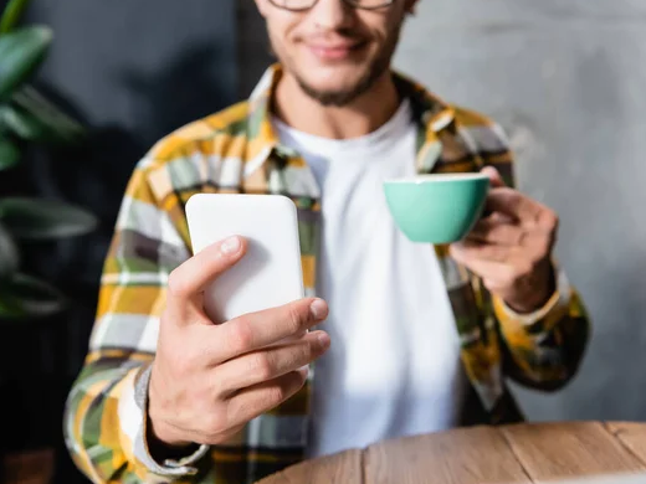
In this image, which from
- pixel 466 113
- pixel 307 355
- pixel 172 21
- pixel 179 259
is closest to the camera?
pixel 307 355

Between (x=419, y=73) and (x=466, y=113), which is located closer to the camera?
(x=466, y=113)

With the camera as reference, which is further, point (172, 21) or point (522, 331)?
point (172, 21)

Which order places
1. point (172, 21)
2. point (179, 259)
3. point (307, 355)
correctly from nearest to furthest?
point (307, 355), point (179, 259), point (172, 21)

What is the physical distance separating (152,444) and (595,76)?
5.07 feet

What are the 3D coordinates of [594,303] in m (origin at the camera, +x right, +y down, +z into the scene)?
(0.76, 0.17, 1.90)

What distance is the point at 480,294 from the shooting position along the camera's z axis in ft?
3.82

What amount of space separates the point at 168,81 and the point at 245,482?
98 centimetres

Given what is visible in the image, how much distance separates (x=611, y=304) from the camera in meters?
1.90

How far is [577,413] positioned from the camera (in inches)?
77.0

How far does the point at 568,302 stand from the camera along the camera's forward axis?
3.47 feet

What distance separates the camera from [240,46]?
173 centimetres

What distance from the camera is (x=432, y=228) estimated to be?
2.64ft

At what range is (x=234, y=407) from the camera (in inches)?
23.9

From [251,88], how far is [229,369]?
1.27 m

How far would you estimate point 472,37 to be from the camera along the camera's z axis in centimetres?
178

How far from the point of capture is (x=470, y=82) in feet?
5.92

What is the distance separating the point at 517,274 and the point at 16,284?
3.38ft

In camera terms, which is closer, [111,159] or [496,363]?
[496,363]

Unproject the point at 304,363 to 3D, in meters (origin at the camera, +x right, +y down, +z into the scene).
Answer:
(-0.02, 0.11, 0.60)

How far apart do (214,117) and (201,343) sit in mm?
698

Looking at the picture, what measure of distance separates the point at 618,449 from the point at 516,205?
1.06 ft

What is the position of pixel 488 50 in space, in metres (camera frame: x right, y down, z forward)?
(0.43, -0.50, 1.78)
